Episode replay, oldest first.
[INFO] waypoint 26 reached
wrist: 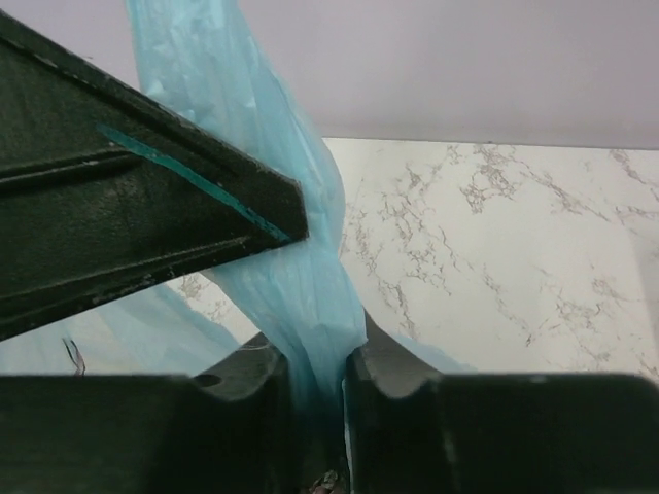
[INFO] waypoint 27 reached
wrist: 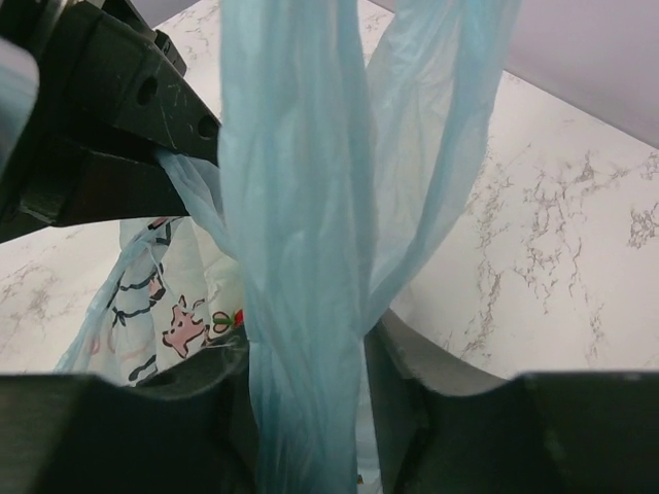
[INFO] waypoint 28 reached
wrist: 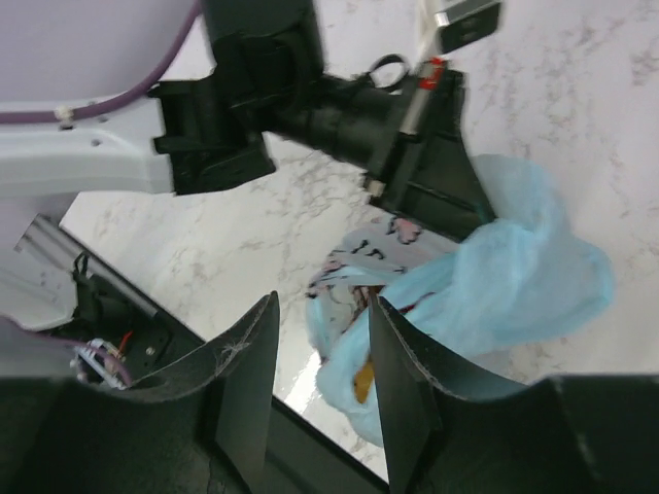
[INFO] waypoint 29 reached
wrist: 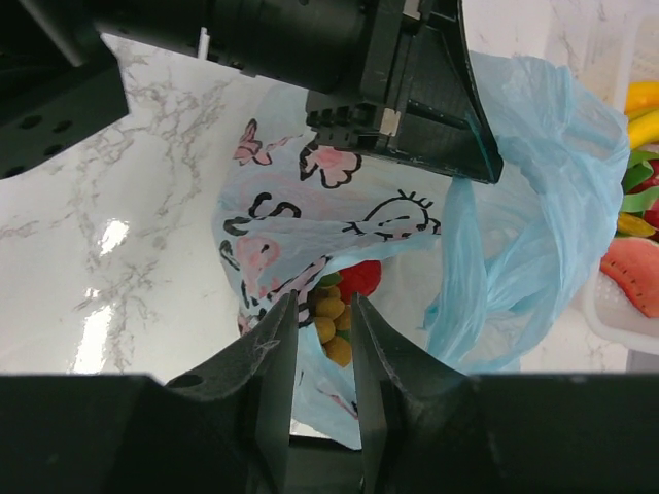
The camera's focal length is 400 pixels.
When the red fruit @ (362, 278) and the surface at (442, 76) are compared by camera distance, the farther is the red fruit @ (362, 278).
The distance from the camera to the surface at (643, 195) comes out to 41.7 cm.
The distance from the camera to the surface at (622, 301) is 52.0 cm.
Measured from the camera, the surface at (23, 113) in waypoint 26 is 6.5 cm away.
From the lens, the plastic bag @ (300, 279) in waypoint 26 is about 9.4 cm away.
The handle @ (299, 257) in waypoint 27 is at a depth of 9.8 cm.
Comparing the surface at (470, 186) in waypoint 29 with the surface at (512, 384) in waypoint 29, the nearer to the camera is the surface at (512, 384) in waypoint 29.
